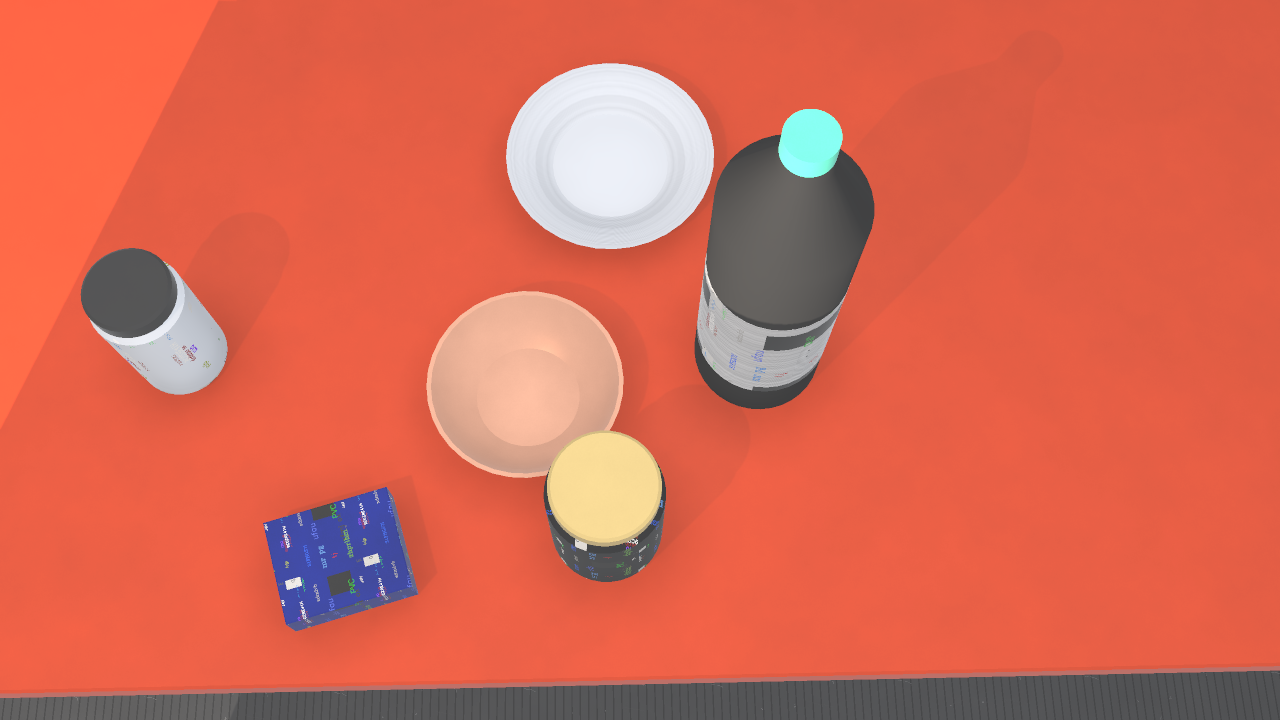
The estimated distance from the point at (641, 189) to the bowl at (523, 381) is 17.0 cm.
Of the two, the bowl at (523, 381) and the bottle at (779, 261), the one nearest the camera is the bottle.
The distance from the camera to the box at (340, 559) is 89.3 cm.
